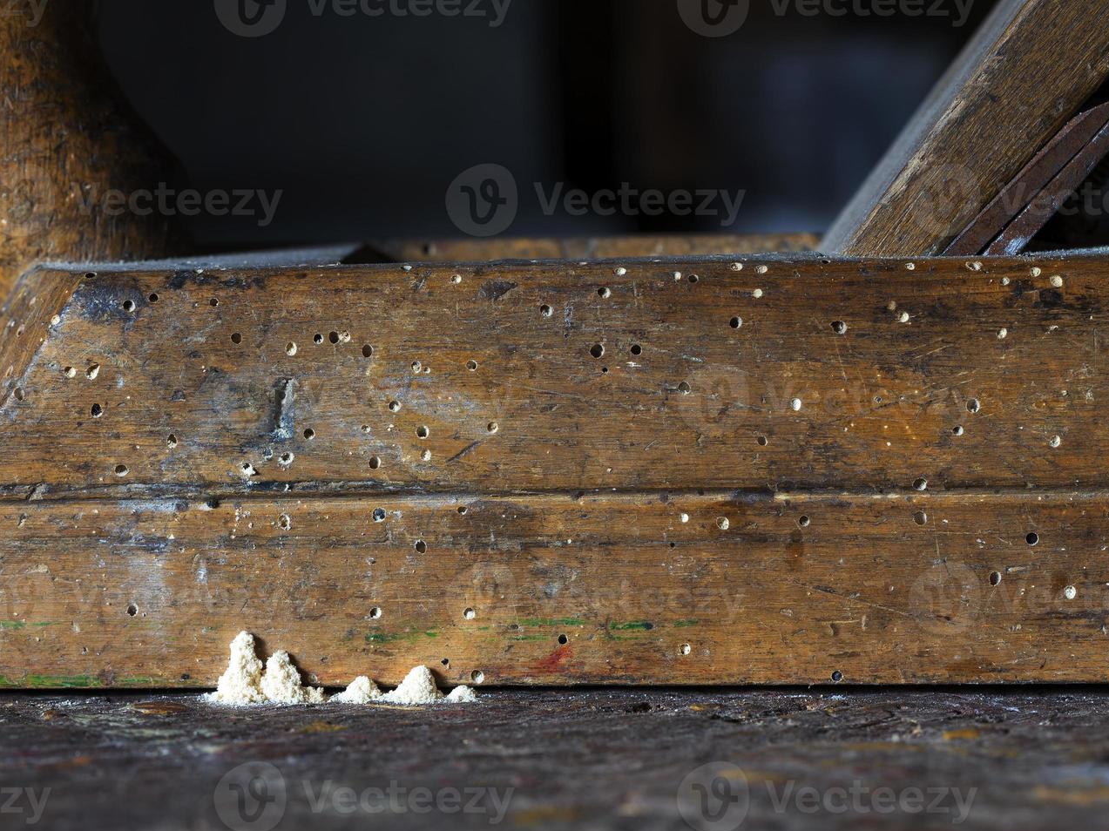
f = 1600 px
What is the depth value of the point at (679, 348)? Tell me briefly.
24.2 centimetres, roughly.
What is the depth value of the pile of sawdust near (294, 690)? Tell me briefly.
24.3 centimetres, roughly.
What is the depth value of the point at (98, 318)? Tell me briefly.
24.4 centimetres, roughly.
What is the depth value of the point at (888, 549)? Tell me briefly.
24.0 centimetres, roughly.
What is the depth value of the point at (557, 272)? Tell me briefly.
24.4 centimetres, roughly.
The point at (98, 318) to the pile of sawdust near (294, 690), how far? Tell me briefly.
About 6.4 centimetres.
